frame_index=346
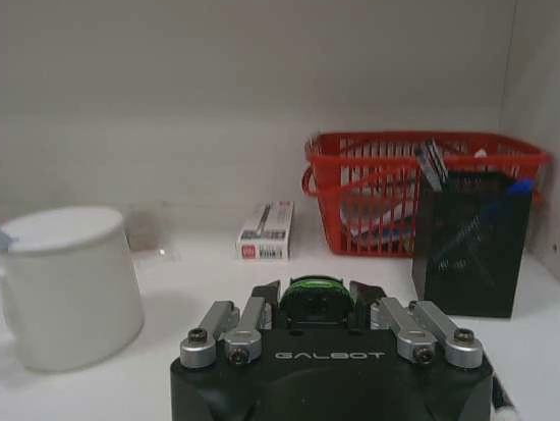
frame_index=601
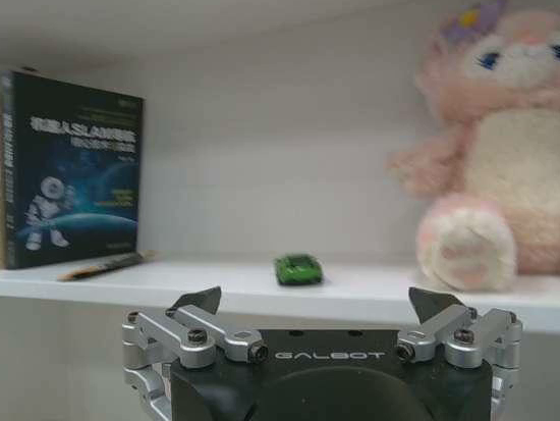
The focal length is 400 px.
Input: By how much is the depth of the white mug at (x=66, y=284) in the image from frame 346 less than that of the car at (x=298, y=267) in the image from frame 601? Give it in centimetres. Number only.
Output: 7.8
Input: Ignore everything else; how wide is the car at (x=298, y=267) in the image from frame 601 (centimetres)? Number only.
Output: 4.4
